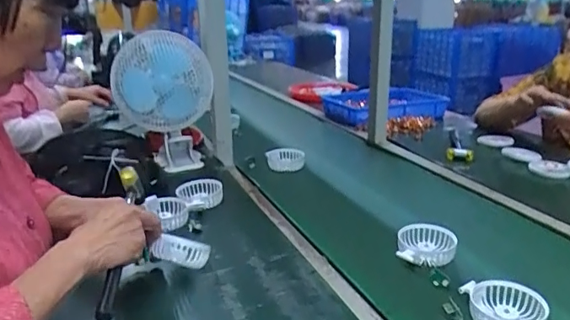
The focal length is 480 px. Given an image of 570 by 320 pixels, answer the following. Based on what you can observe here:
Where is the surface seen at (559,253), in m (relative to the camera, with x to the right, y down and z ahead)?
(0.467, 0.158, 0.819)

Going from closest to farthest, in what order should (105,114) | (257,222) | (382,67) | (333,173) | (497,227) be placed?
(257,222) < (497,227) < (382,67) < (333,173) < (105,114)

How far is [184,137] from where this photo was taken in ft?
3.573

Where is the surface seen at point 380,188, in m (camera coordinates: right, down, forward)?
(0.248, 0.073, 1.251)

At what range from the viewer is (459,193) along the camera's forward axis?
3.583ft

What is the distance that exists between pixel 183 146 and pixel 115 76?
0.214 meters

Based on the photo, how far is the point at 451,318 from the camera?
608 millimetres

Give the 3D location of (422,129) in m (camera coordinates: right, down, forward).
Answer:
(0.383, -0.086, 1.347)

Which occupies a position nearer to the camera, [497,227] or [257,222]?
[257,222]

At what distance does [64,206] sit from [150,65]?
0.352 metres

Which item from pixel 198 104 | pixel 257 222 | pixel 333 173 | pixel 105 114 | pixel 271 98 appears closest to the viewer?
pixel 257 222

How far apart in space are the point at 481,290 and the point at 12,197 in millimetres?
614

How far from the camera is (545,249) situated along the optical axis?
844mm

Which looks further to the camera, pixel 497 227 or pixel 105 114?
pixel 105 114

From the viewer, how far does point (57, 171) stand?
971mm

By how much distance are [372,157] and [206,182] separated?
0.531 m

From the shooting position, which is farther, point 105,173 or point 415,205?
point 415,205

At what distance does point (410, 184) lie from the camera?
1178 millimetres

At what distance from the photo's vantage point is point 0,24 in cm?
50.4

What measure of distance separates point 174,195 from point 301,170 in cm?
33.0

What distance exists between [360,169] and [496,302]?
2.300 ft

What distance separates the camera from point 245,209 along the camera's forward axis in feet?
2.899

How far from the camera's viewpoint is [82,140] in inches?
41.29
